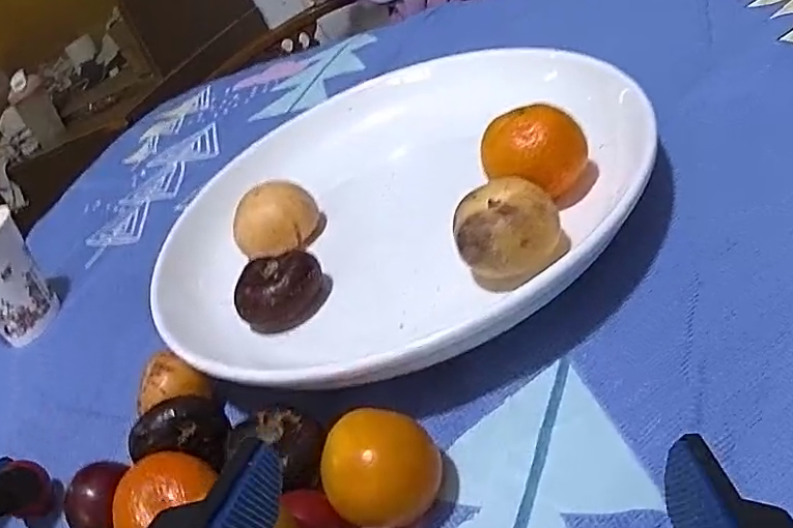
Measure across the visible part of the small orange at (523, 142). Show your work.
Physical size ≈ 4.7 cm
Opposite edges: (485, 131), (587, 162)
Apparent size = √((587 - 485)² + (162 - 131)²) = 107 px
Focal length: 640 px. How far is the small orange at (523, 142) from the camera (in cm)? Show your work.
Depth = focal length × physical size / apparent size = 640 × 4.7 / 107 = 28.1 cm
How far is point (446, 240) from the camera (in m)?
0.29
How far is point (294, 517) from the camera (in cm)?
16.6
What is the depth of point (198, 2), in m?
1.24
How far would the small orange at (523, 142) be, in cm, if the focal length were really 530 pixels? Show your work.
Depth = focal length × physical size / apparent size = 530 × 4.7 / 107 = 23.3 cm
